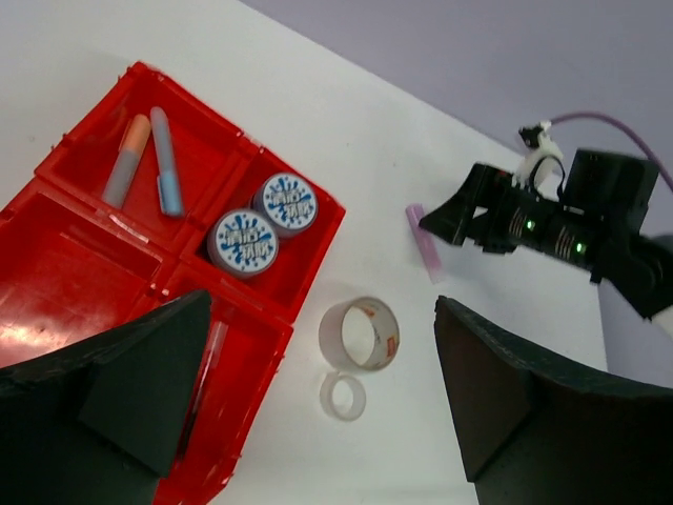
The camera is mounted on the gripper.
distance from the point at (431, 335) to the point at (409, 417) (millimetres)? about 114 mm
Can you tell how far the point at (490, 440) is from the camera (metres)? about 0.094 m
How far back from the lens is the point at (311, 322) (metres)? about 0.480 m
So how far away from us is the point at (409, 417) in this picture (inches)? about 20.4 in
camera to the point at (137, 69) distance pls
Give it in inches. about 14.4 in
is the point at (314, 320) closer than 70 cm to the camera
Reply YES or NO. YES
